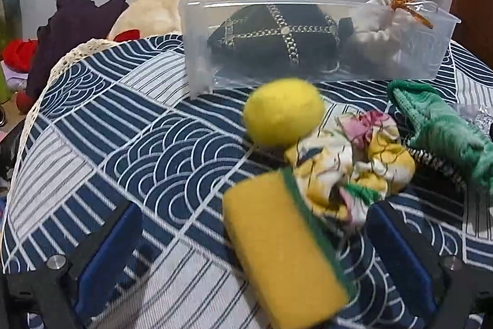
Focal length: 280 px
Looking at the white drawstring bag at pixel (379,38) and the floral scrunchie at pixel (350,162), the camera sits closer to the floral scrunchie.
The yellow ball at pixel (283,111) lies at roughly 14.6 cm from the camera.
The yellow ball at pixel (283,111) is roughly 4.9 cm across.
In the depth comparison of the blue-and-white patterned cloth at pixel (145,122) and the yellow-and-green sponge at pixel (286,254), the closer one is the yellow-and-green sponge.
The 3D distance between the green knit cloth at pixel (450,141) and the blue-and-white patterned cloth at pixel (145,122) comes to 19.9 cm.
